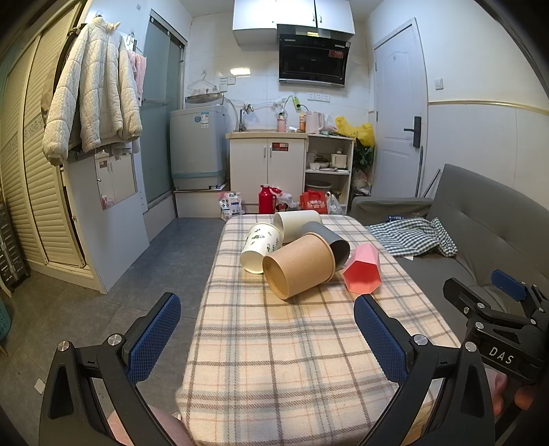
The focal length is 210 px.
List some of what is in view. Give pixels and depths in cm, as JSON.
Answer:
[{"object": "plaid-covered table", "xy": [274, 342], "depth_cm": 24.7}]

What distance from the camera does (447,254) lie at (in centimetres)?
75.4

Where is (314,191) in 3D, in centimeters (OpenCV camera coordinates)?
(47.2, -42.8, 201.1)

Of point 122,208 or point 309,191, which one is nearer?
point 122,208

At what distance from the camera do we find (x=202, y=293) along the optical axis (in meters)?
1.065

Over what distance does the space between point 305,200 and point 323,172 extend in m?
0.385

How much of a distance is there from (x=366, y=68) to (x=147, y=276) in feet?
9.735

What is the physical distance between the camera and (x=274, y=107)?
1996mm

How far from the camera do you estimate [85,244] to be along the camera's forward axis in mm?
811

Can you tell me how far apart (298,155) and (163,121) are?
52.19 inches

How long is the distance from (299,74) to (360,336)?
2.373m

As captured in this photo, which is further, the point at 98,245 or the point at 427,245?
the point at 98,245

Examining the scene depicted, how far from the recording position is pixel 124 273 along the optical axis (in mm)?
1152

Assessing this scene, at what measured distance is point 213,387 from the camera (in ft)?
0.606

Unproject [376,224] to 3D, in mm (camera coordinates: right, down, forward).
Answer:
(626, -58, 1089)

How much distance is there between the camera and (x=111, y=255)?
103.2 cm

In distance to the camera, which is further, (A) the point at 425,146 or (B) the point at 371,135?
(B) the point at 371,135

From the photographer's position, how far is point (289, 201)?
1.836 metres
